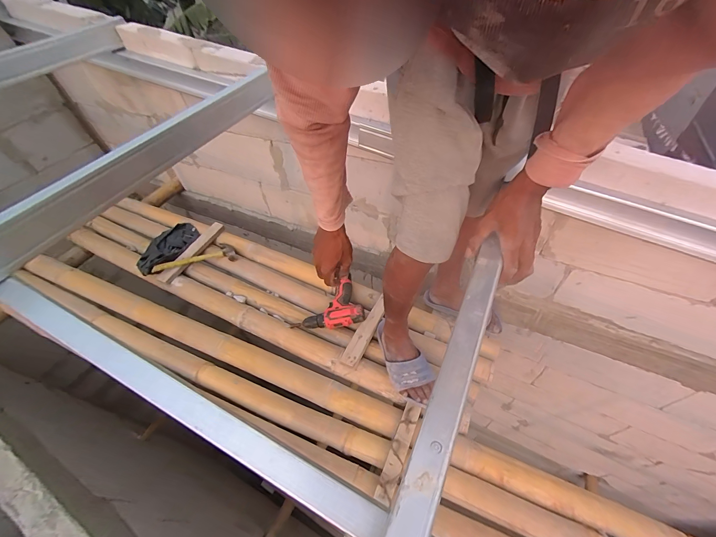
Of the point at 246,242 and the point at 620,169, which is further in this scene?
the point at 246,242

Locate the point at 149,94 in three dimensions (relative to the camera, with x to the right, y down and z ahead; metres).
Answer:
(-0.805, -0.673, 1.181)

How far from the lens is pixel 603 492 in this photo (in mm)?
1588

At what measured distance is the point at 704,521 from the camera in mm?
1409

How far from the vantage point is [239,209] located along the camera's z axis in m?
1.44

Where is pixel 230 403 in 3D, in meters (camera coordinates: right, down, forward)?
(-0.331, 0.351, 0.796)

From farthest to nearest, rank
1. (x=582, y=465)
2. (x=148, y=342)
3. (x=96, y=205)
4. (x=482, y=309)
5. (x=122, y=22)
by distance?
(x=582, y=465) > (x=122, y=22) > (x=148, y=342) > (x=96, y=205) > (x=482, y=309)

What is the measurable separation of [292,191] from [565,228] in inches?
35.89

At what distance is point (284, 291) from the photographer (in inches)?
41.84

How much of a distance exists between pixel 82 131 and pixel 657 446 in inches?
123.92

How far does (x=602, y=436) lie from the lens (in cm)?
132.0

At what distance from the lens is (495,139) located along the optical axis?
1.667 ft

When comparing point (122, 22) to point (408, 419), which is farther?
point (122, 22)

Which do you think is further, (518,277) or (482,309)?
(518,277)

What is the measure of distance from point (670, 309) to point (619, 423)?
660 mm

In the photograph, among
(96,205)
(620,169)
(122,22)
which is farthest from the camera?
(122,22)

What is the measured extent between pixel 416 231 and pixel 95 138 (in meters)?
2.05

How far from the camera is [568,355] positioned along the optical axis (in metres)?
1.09

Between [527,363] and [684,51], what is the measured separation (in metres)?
1.23

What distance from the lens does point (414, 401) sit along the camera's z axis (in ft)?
2.47

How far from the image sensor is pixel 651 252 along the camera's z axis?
0.74 m

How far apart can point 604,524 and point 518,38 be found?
2.810 feet

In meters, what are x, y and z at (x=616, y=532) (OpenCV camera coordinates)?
(0.504, 0.516, 0.598)
